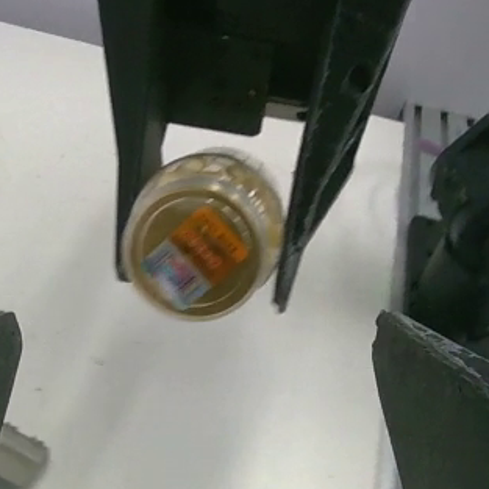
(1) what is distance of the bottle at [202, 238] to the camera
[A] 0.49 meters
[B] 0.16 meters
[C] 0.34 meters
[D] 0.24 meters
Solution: B
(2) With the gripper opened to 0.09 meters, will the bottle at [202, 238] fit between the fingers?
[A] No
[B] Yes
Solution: B
